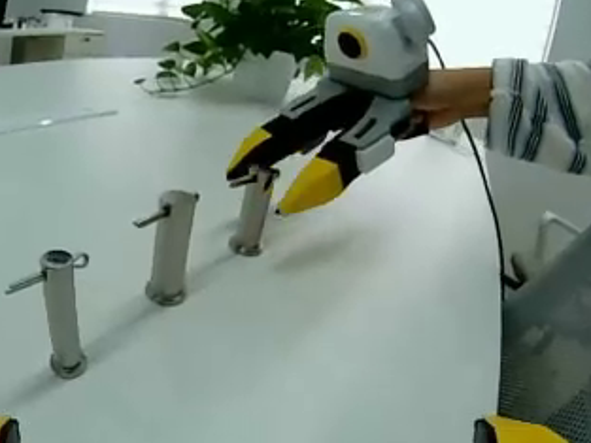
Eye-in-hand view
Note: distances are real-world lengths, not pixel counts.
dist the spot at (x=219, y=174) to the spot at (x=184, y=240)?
9.0 inches.
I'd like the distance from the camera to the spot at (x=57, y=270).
5.1 inches.
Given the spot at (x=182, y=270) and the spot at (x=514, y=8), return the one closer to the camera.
The spot at (x=182, y=270).
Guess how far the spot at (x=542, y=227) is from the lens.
57.3 inches.
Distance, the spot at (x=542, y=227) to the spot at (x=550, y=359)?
57.8 inches.
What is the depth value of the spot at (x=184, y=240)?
8.4 inches.
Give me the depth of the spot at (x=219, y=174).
17.0 inches.
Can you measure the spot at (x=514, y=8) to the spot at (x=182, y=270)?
99.6 inches.
